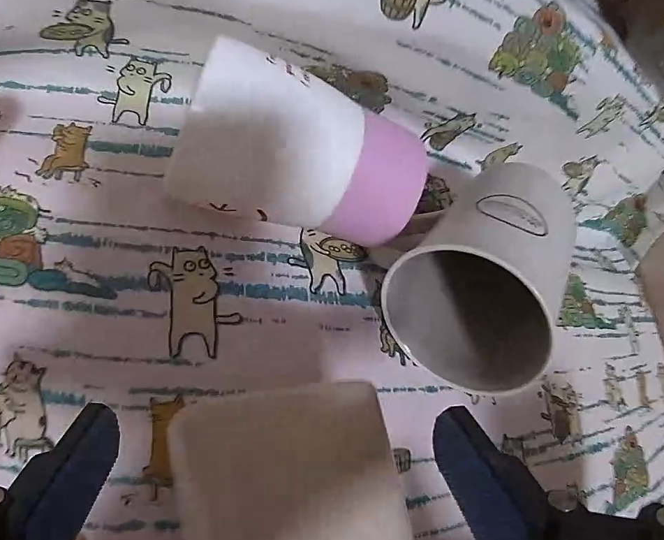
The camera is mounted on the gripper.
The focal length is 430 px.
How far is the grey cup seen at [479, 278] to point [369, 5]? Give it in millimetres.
Straight line: 163 mm.
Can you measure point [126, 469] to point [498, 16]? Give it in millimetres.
Straight line: 281 mm.
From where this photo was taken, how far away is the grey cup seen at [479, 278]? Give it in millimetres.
Around 249 mm.
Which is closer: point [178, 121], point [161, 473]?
That's point [161, 473].
